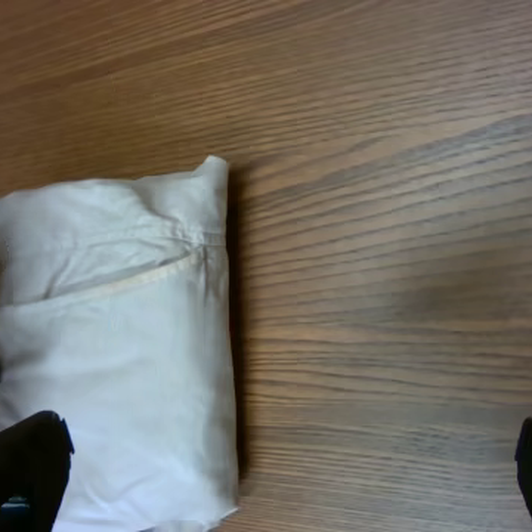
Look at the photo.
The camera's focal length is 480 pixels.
lateral correction for the pale cloth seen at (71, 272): Left by 6 inches.
the pale cloth distance along gripper axis: 8 inches.
